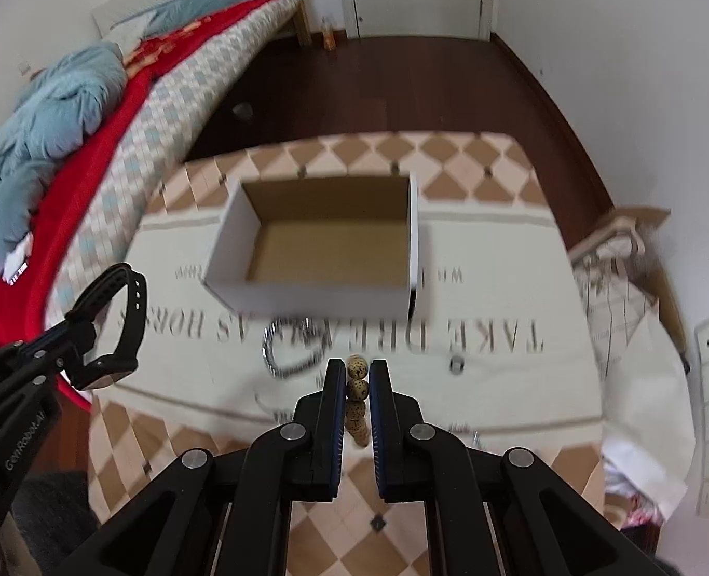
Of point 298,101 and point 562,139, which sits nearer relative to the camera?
point 562,139

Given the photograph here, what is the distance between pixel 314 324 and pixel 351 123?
1.083 meters

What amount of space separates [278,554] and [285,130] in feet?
4.432

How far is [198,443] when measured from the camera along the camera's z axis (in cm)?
25.8

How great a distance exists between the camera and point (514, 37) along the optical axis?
1.212 meters

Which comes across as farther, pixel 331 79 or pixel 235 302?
pixel 331 79

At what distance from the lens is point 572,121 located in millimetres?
916

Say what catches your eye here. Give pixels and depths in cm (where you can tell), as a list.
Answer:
- open cardboard box [317, 245]: 34.0 cm
- tan bead bracelet [357, 385]
- silver chain bracelet [291, 349]
- cloth-covered table [489, 308]: 28.9 cm

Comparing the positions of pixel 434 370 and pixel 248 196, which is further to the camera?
pixel 248 196

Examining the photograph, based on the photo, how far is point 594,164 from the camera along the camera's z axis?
0.832 m

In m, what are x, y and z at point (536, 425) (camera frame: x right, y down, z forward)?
(0.163, 0.124, 0.234)

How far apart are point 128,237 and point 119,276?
15.97 inches

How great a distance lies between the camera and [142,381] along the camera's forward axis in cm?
29.2

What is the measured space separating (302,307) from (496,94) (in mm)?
1466

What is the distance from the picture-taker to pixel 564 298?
284mm

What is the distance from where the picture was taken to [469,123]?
1088 mm

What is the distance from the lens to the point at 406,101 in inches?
46.62

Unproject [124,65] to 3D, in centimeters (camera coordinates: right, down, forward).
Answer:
(-111.6, -107.2, 95.1)
